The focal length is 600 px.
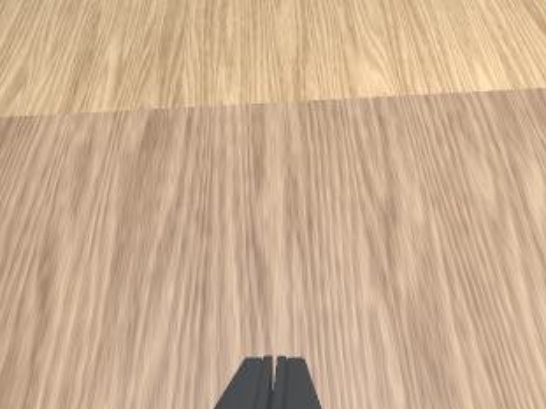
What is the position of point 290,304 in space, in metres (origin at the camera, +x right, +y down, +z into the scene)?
(0.009, 0.051, 0.303)

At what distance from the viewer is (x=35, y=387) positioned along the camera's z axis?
0.283 metres

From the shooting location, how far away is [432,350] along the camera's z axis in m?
0.281

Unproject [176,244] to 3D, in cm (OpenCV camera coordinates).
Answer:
(-5.2, 2.2, 33.2)

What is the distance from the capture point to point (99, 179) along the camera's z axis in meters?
0.368

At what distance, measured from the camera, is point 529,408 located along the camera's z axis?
260mm

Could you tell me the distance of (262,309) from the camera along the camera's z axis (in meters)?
0.302

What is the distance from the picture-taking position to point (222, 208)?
13.68 inches

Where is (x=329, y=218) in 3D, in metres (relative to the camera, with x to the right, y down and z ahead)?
(0.032, 0.008, 0.338)

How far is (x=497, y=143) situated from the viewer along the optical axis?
37.0cm

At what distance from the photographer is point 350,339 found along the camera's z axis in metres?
0.288

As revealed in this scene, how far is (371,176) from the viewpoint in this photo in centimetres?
35.7
